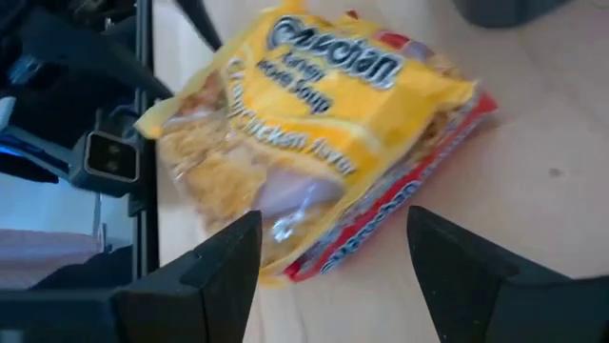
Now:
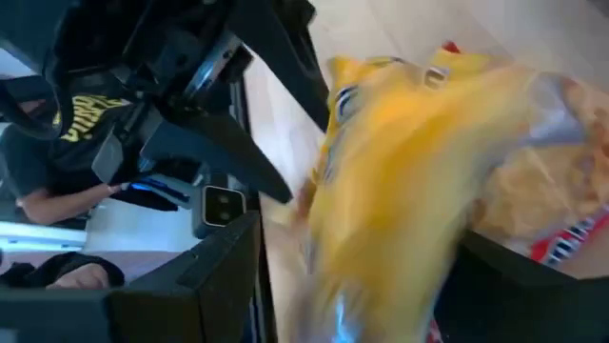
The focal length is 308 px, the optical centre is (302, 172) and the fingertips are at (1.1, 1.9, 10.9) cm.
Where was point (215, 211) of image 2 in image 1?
[101, 157]
